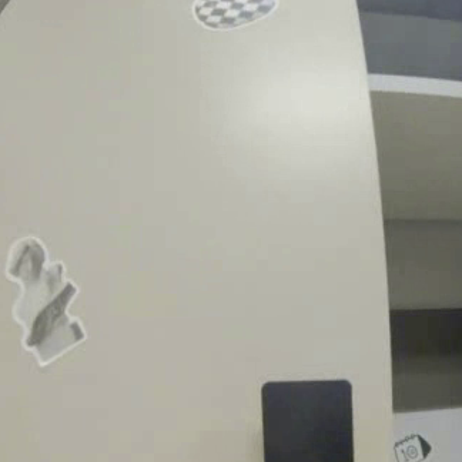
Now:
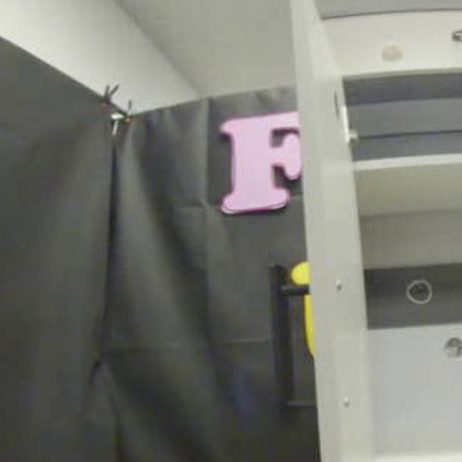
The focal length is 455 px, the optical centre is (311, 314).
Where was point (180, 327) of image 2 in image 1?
out of view
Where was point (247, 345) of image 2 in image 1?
out of view
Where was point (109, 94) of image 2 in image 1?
out of view
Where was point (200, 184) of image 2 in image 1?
out of view
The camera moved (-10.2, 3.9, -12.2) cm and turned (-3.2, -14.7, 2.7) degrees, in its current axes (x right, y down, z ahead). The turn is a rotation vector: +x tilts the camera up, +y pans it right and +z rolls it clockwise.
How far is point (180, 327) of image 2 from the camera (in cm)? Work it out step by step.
Match in image 1: out of view, so can't triangulate
Depth by eye ≈ 50.6 cm
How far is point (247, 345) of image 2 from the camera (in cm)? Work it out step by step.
Match in image 1: out of view, so can't triangulate
Depth by eye ≈ 50.2 cm
